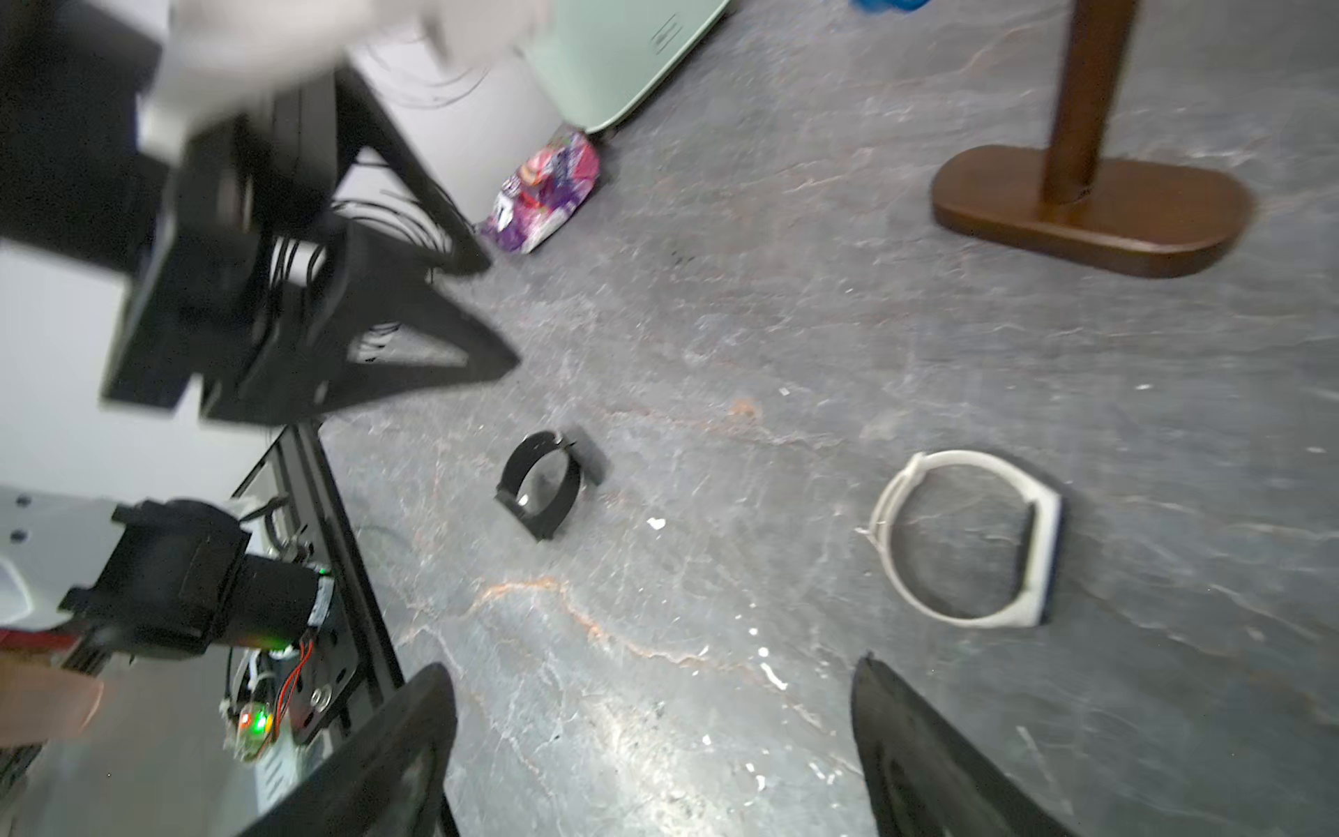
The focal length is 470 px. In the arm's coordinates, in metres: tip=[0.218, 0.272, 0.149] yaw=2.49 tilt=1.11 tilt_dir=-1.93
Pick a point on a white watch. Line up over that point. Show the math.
White watch: at (964, 536)
Where the gripper would land: (826, 713)
Error right in the image ~ 0.070 m
Error up in the image ~ 0.061 m
Image right, in the arm's axes = (cos(yaw), sin(yaw)) = (cos(2.49), sin(2.49)) = (-0.795, 0.606)
Image up, in the arm's axes = (-sin(yaw), cos(yaw)) = (-0.606, -0.795)
Move = error right * image right + error up * image up = 0.070 * (-0.795, 0.606) + 0.061 * (-0.606, -0.795) = (-0.093, -0.006) m
New position = tip + move = (0.218, 0.272) + (-0.093, -0.006) = (0.125, 0.266) m
Length of the move = sqrt((-0.093)**2 + (-0.006)**2) = 0.093 m
Lined up already (within 0.02 m)? 0.093 >= 0.02, so no
